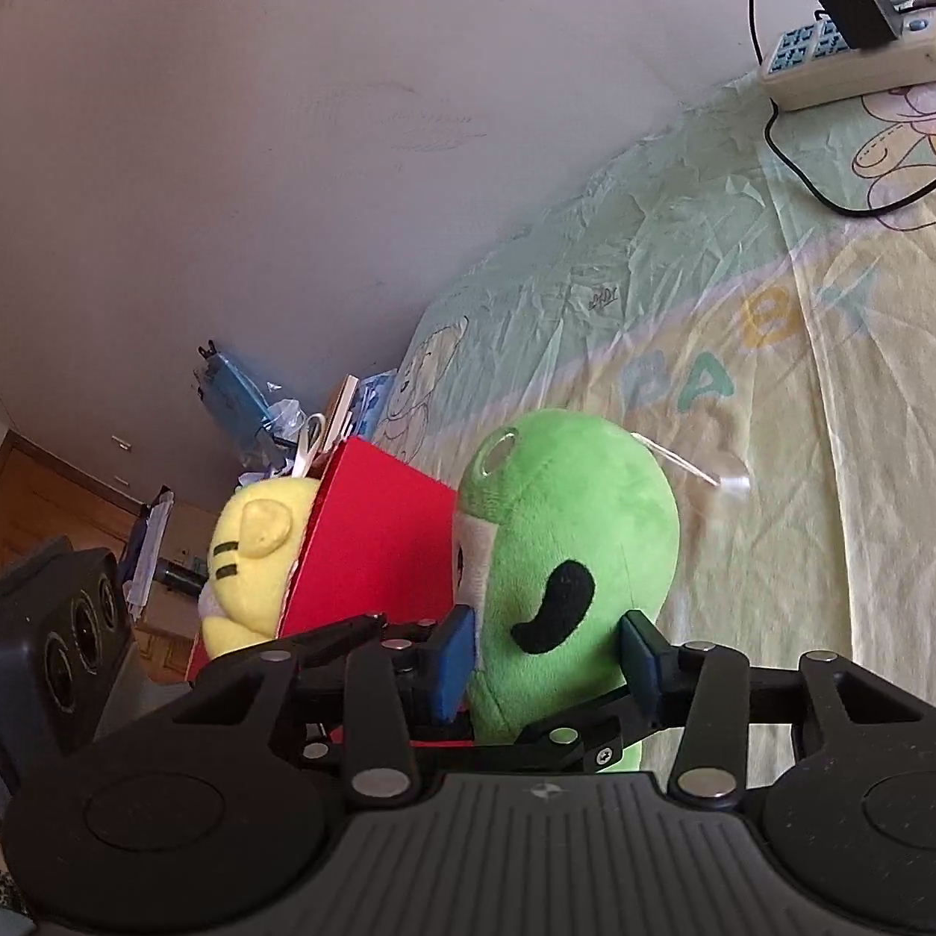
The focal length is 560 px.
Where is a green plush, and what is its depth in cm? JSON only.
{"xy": [565, 507], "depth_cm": 13.0}
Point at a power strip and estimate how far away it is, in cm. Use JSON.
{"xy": [813, 66], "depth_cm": 26.7}
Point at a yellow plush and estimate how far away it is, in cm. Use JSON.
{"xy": [262, 523], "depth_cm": 24.5}
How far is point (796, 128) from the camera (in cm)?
30.7
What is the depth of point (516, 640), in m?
0.128
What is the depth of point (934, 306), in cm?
18.8
